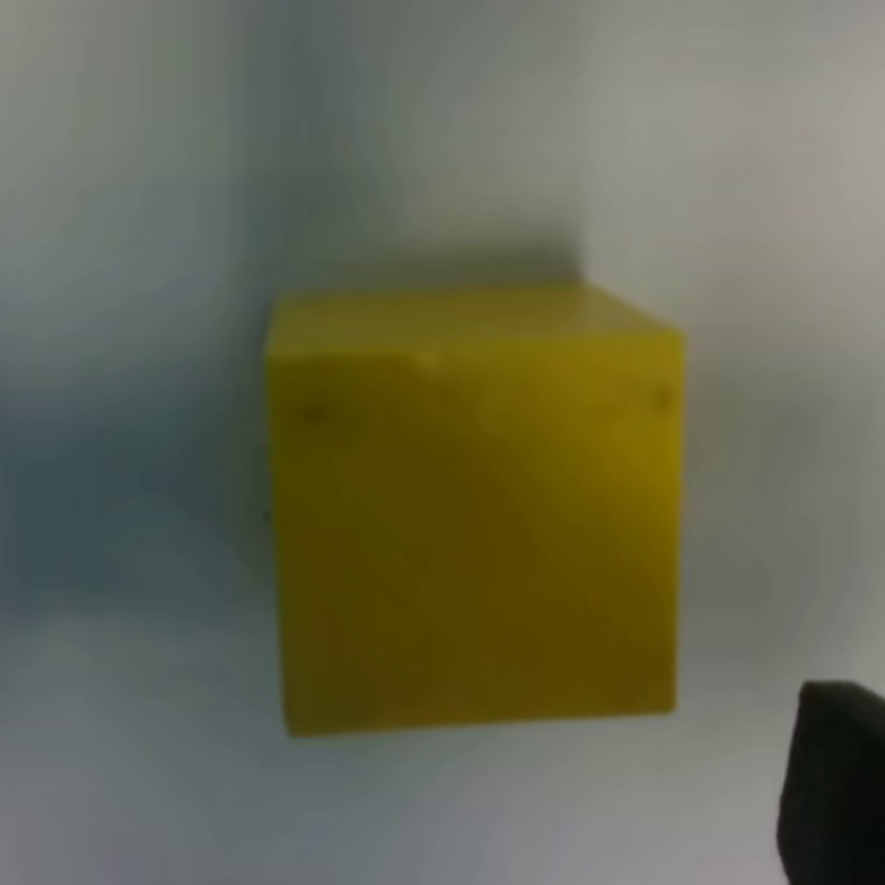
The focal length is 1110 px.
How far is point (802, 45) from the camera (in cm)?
13.9
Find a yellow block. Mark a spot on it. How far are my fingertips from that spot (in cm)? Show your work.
Where the fingertips would meet: at (382, 722), depth ≈ 12.4 cm
Yellow block: at (469, 506), depth ≈ 11.2 cm
Forward = object depth - fingertip depth = 11.2 - 12.4 = -1.2 cm
Right of the fingertips ≈ 0.8 cm
Down from the fingertips ≈ -2.4 cm
Straight-line distance = √(forward² + right² + down²) = √((-1.2)² + 0.8² + (-2.4)²) = 2.8 cm
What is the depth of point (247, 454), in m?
0.15
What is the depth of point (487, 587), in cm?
11.4
